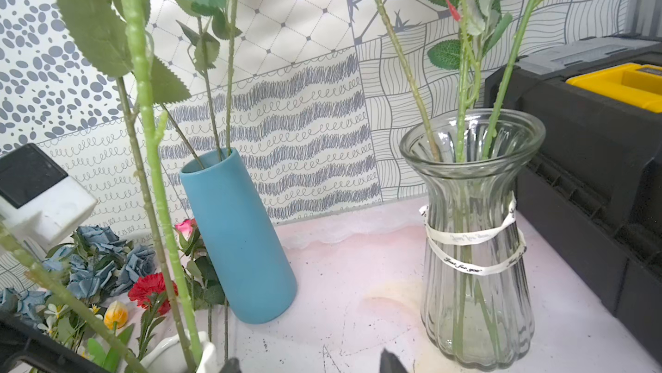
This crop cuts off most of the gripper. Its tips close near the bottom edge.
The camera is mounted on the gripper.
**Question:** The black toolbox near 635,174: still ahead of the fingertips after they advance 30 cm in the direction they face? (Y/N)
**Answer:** N.

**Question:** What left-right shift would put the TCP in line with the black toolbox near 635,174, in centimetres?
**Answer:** Right: 25.1 cm.

